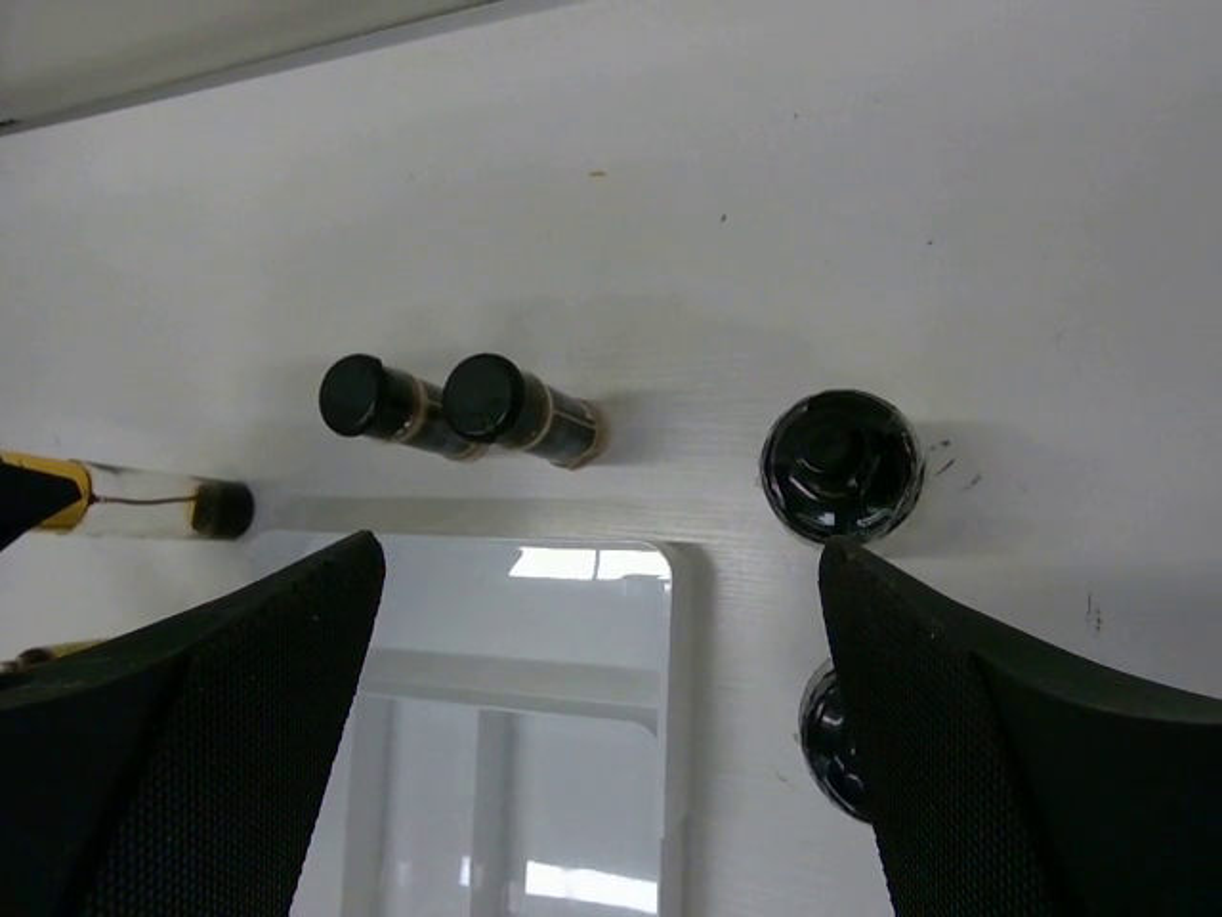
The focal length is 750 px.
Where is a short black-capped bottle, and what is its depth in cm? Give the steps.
Pixel: (493, 402)
Endpoints: (506, 448), (542, 382)
Apparent size = sqrt((542 - 506)^2 + (448 - 382)^2) = 75 px
Real size: about 3.5 cm
Depth = focal length * real size / apparent size = 750 * 3.5 / 75 = 35.0 cm
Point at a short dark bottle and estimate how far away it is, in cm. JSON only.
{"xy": [842, 463], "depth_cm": 23.7}
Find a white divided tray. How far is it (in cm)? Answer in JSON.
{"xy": [510, 768], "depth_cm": 40.9}
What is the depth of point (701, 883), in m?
0.369
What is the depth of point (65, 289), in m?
0.611
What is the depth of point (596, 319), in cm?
43.5
